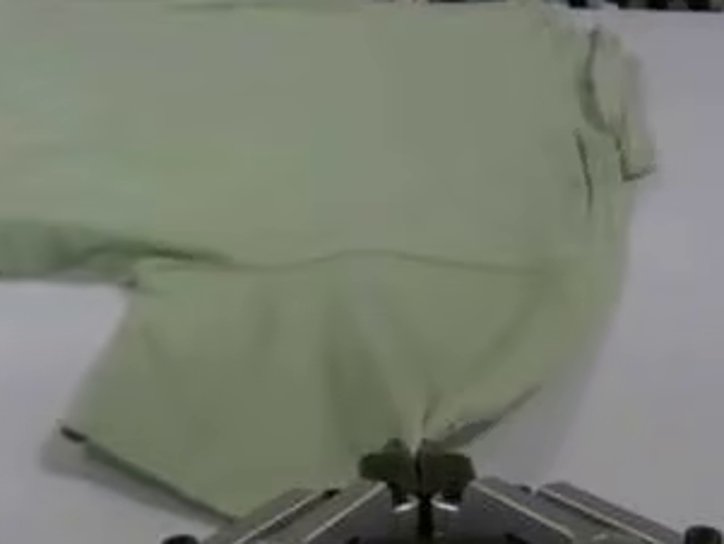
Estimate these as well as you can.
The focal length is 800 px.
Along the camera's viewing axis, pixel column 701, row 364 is 288 mm out.
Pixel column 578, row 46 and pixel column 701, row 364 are 325 mm apart.
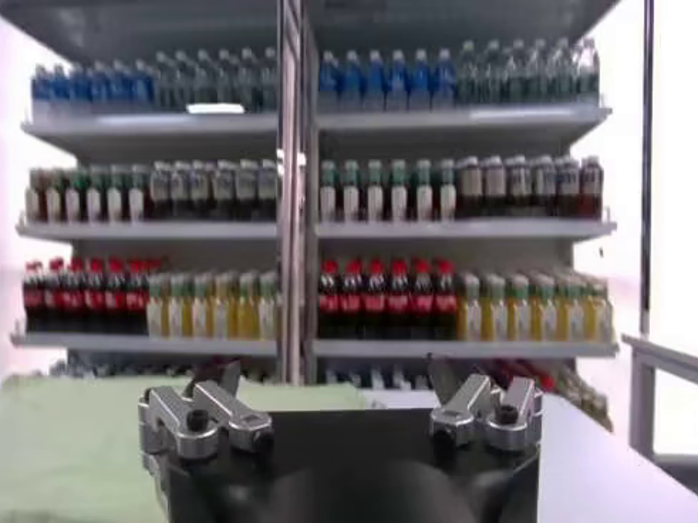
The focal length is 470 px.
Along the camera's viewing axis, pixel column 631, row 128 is 1786 mm out.
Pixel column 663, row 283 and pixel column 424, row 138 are 1460 mm apart.
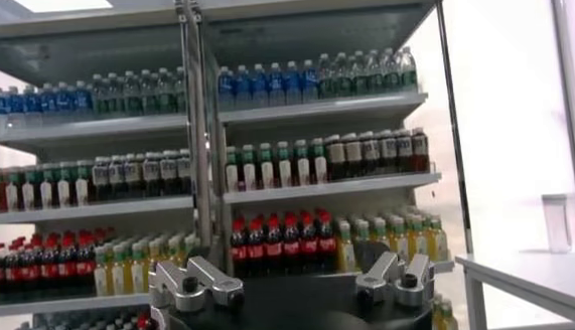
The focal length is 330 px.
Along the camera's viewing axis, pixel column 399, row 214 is 1432 mm out.
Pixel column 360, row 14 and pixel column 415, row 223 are 881 mm apart.
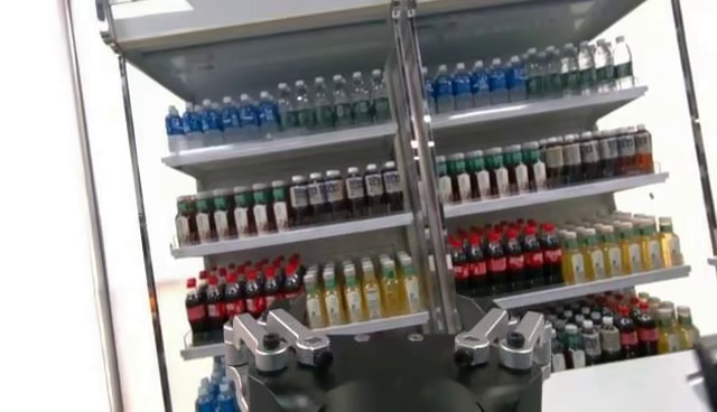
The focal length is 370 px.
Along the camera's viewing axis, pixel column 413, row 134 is 1233 mm out.
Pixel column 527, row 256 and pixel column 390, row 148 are 689 mm apart.
